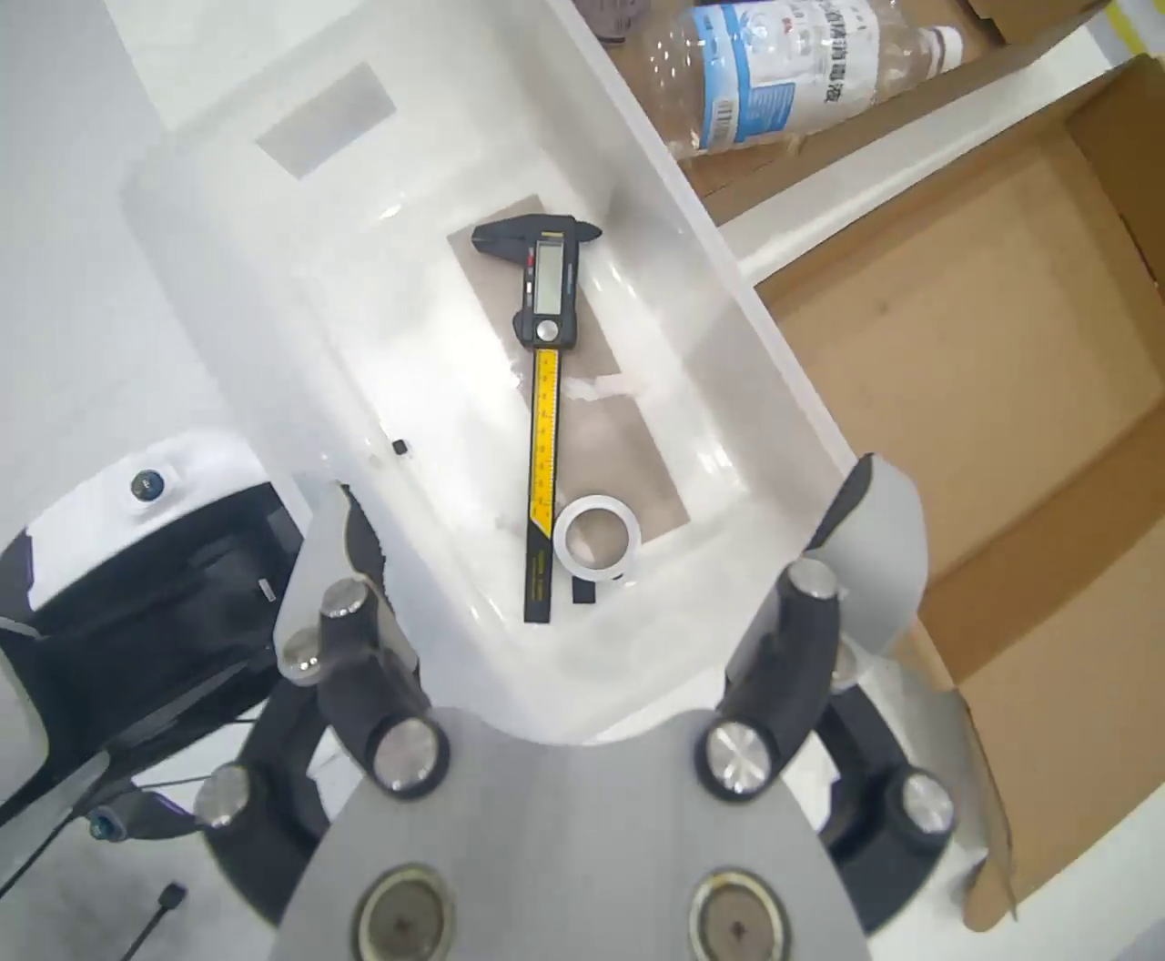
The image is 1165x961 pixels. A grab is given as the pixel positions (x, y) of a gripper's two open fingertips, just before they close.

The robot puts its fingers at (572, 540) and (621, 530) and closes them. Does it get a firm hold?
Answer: No

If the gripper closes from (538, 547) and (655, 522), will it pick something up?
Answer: Yes

